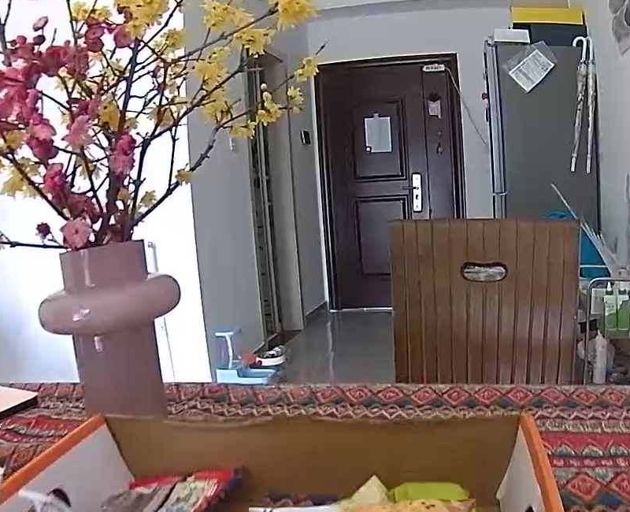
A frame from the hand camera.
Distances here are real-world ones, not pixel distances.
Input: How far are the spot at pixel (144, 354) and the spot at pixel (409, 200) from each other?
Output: 438.8 cm
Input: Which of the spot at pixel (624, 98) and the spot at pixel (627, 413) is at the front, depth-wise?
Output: the spot at pixel (627, 413)
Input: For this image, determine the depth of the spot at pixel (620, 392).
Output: 57.2 cm
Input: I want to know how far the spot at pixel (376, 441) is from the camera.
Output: 38.3 cm
